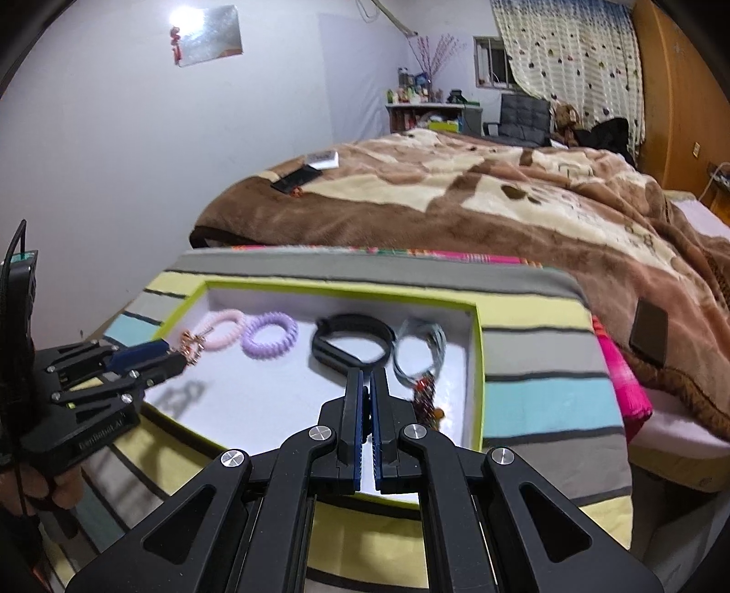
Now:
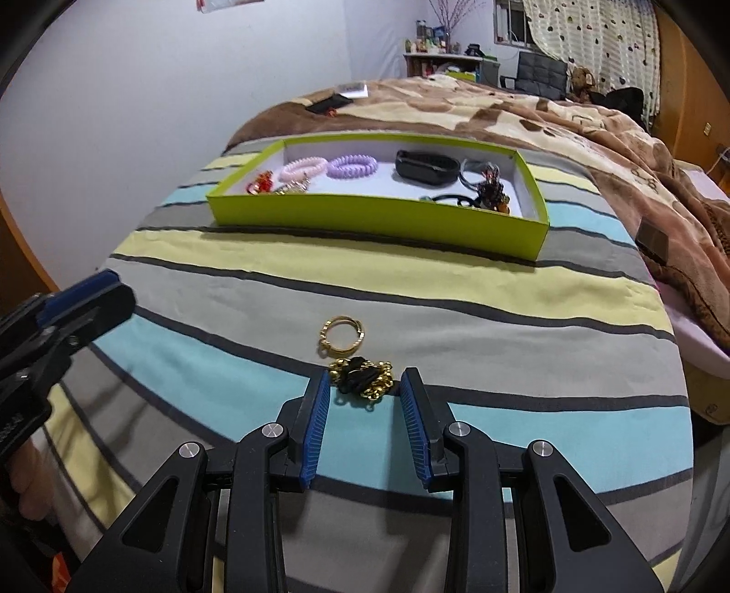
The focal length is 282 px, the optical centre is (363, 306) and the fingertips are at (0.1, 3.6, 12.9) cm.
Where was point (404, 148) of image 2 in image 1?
[328, 313]
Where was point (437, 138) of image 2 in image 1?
[374, 289]
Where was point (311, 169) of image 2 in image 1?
[229, 331]
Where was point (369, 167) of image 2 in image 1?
[287, 339]
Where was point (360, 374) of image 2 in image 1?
out of view
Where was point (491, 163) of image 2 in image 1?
[438, 326]
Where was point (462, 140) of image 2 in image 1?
[405, 289]
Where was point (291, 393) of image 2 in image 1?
out of view
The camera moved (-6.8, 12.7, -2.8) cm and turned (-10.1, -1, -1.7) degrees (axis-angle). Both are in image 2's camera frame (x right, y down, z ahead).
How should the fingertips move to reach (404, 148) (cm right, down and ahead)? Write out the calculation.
Same point in image 1: (328, 313)
Lens distortion: too large to triangulate
Estimated depth ~ 26.9 cm
Right of the camera ~ 4.5 cm
Down from the camera ~ -17.1 cm
From the fingertips = (right, down, depth) - fingertips = (4.5, -17.1, 26.9) - (0.1, 3.6, 12.9) = (4.4, -20.7, 14.0) cm
Between the fingers? no
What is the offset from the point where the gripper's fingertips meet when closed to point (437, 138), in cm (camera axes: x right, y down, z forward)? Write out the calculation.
Same point in image 1: (374, 289)
Lens distortion: too large to triangulate
Estimated depth ~ 25.3 cm
Right of the camera ~ 7.9 cm
Down from the camera ~ -17.9 cm
From the fingertips = (right, down, depth) - fingertips = (7.9, -17.9, 25.3) - (0.1, 3.6, 12.9) = (7.8, -21.5, 12.4) cm
Between the fingers? no
